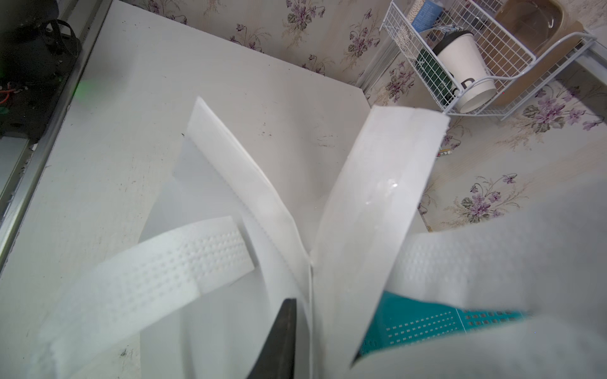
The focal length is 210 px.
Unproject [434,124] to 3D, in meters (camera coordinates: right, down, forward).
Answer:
(0.050, -0.023, 0.082)

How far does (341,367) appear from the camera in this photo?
64 mm

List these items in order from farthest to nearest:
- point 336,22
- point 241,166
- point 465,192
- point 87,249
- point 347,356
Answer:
point 336,22 → point 465,192 → point 87,249 → point 241,166 → point 347,356

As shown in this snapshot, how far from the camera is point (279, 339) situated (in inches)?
2.75

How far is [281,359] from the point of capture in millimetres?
62

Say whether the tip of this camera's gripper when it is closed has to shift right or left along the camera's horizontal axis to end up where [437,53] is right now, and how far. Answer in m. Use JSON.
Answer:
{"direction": "right", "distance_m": 0.254}

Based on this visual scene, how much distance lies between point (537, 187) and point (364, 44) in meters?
0.586

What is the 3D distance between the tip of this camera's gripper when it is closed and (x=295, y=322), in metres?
0.014

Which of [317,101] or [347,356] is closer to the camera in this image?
[347,356]

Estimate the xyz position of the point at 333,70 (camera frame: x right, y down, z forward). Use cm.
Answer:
(9.8, -38.9, 75.5)

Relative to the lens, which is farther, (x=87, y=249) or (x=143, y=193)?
(x=143, y=193)

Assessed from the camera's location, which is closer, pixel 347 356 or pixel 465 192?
pixel 347 356

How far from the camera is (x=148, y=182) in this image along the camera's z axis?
30.4 cm

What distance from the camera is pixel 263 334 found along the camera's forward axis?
10.8cm

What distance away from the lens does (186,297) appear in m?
0.078

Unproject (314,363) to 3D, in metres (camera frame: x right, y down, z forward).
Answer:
(0.003, 0.054, 0.070)

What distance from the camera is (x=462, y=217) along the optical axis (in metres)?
0.527

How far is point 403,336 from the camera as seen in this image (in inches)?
14.42

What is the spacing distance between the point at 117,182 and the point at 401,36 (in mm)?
606

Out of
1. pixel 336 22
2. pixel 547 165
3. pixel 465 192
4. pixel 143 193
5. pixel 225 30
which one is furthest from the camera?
pixel 336 22

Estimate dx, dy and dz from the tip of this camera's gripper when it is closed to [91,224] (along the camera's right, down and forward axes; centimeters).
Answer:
(-25.8, -1.1, 15.9)

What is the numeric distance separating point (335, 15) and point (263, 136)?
436 millimetres

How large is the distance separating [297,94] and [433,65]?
1.045 feet

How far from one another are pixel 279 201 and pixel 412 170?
0.053 meters

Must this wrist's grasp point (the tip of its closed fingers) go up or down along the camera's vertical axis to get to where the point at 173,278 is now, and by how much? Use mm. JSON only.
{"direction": "up", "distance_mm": 20}

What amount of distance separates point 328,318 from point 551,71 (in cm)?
58.1

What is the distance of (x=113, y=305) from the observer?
6.9cm
